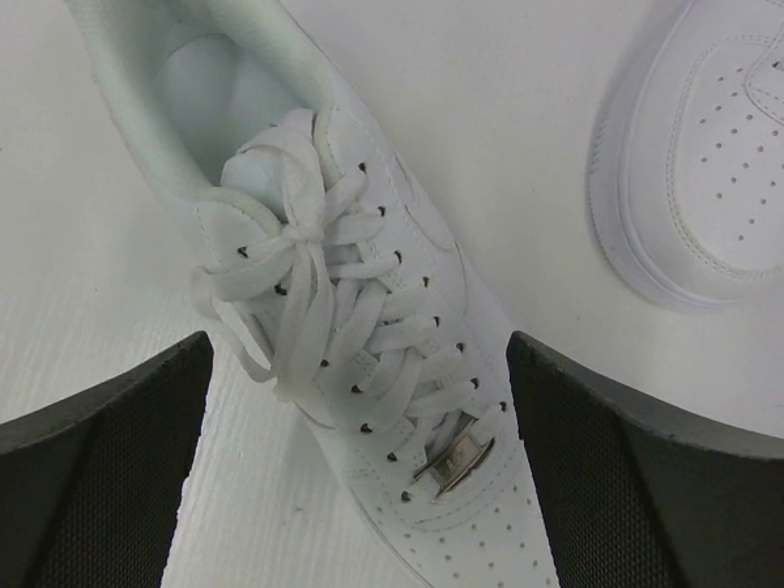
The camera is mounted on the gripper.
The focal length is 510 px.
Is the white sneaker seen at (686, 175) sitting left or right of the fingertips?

right

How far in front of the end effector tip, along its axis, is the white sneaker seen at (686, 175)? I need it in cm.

Roughly 8.2 centimeters ahead of the tips.

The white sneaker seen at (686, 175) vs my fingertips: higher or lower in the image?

In the image, the white sneaker seen at (686, 175) appears higher than the fingertips.

